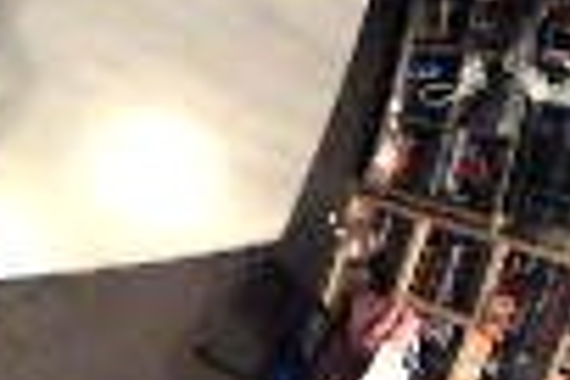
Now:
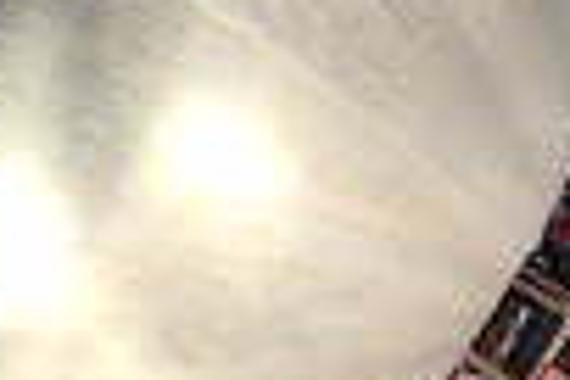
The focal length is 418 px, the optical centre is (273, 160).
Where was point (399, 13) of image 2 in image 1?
out of view
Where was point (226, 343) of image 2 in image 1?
[20, 69]
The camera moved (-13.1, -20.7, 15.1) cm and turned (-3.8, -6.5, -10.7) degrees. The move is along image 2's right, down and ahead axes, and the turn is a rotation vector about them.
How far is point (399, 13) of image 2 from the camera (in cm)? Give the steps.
Match in image 1: out of view, so can't triangulate
Estimated depth ≈ 15.6 cm
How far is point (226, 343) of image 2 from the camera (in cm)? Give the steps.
Match in image 1: (20, 69)
Lens distortion: too large to triangulate
Estimated depth ≈ 17.0 cm
